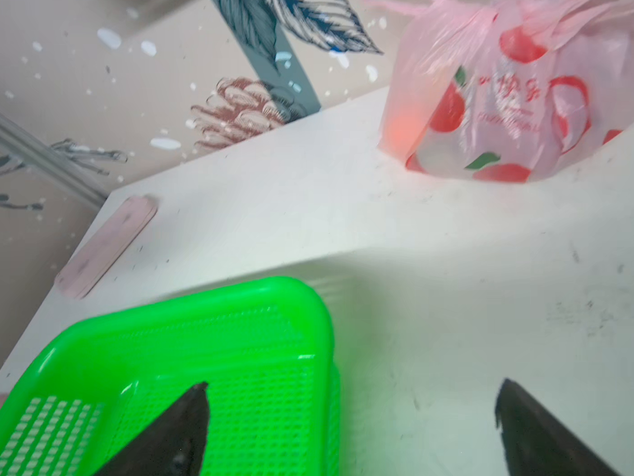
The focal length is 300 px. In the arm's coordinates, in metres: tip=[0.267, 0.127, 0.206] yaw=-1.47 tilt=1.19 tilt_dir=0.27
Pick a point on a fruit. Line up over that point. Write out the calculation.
Fruit: pixel (517, 46)
Where the gripper would land: (454, 450)
Error right in the image: about 0.128 m
Error up in the image: about 0.248 m
Image right, in the arm's axes = (cos(yaw), sin(yaw)) = (cos(-1.47), sin(-1.47)) = (0.101, -0.995)
Image up, in the arm's axes = (-sin(yaw), cos(yaw)) = (0.995, 0.101)
Move = error right * image right + error up * image up = 0.128 * (0.101, -0.995) + 0.248 * (0.995, 0.101) = (0.260, -0.102) m
New position = tip + move = (0.267, 0.127) + (0.260, -0.102) = (0.527, 0.025) m
Distance to move = sqrt(0.260^2 + (-0.102)^2) = 0.279 m
Lined up to begin with (within 0.02 m)? 0.279 >= 0.02, so no
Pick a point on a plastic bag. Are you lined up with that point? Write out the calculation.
Plastic bag: pixel (529, 75)
Where the gripper would land: (454, 450)
Error right in the image: about 0.131 m
Error up in the image: about 0.229 m
Image right, in the arm's axes = (cos(yaw), sin(yaw)) = (cos(-1.47), sin(-1.47)) = (0.101, -0.995)
Image up, in the arm's axes = (-sin(yaw), cos(yaw)) = (0.995, 0.101)
Move = error right * image right + error up * image up = 0.131 * (0.101, -0.995) + 0.229 * (0.995, 0.101) = (0.241, -0.107) m
New position = tip + move = (0.267, 0.127) + (0.241, -0.107) = (0.508, 0.020) m
Distance to move = sqrt(0.241^2 + (-0.107)^2) = 0.264 m
Lined up (within 0.02 m)? 0.264 >= 0.02, so no
